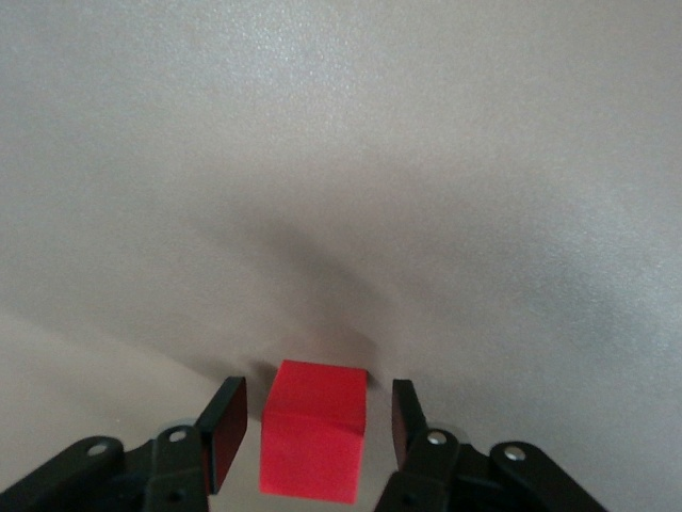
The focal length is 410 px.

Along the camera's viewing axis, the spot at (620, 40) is 12.4cm out.
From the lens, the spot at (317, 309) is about 15.2cm away.
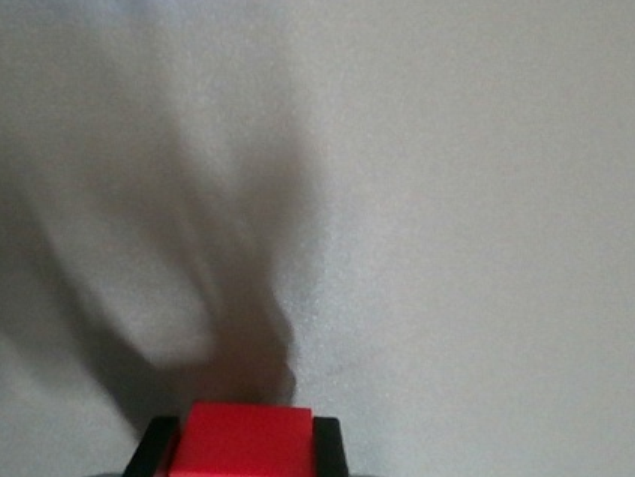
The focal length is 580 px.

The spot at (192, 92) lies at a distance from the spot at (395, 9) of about 5.3cm.
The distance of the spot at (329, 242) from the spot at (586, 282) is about 9.0cm.
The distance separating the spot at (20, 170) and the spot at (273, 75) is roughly 6.4cm.
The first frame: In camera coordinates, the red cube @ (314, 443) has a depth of 13.4cm.
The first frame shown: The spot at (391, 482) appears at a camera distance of 8.9cm.
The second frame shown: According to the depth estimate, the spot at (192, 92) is 13.7cm from the camera.
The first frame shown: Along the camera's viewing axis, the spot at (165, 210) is 14.4cm out.
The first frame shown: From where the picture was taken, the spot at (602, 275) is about 14.1cm away.
